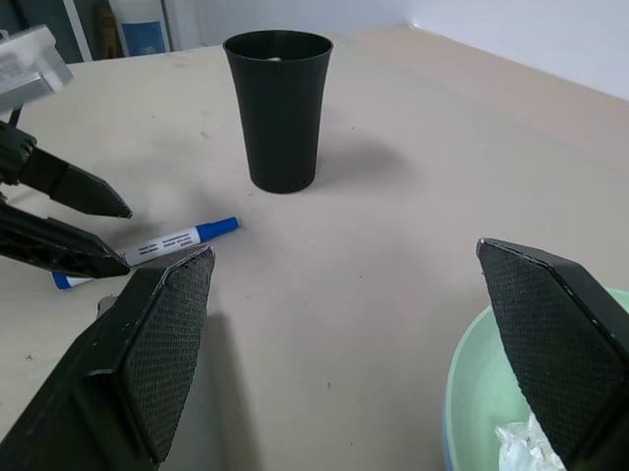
Operator: How far into the scene is point column 371, row 235, counting from the camera in centimetres?
Robot: Maybe 28.9 centimetres.
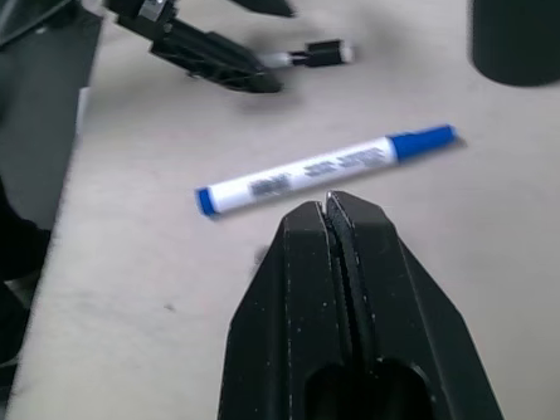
Operator: How far into the scene is point column 365, row 228, counting from the camera in centimetres?
Robot: Maybe 7.8 centimetres.
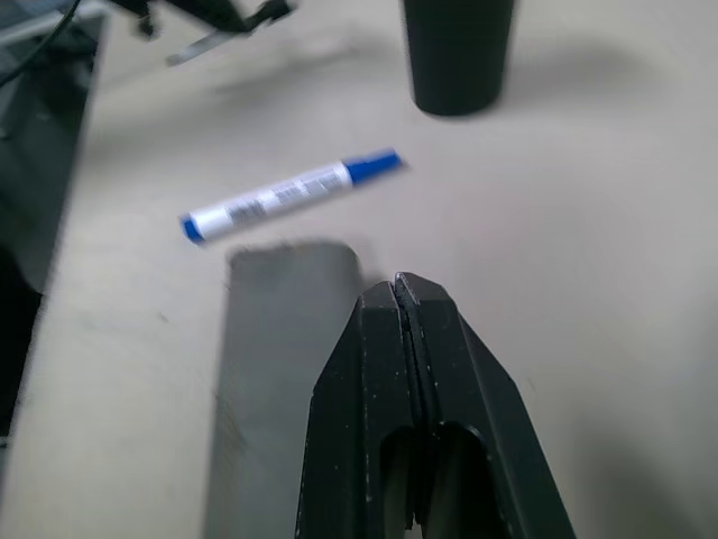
Operator: How far into the scene is point column 72, row 320, counting from the camera in centimetres?
Robot: Maybe 21.7 centimetres.
